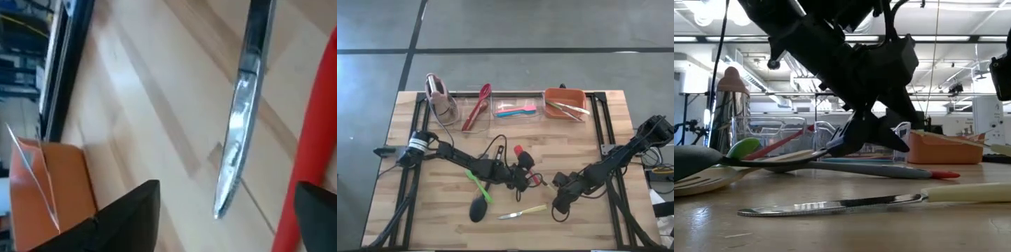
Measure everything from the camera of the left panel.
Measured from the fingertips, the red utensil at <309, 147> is 49 mm away.
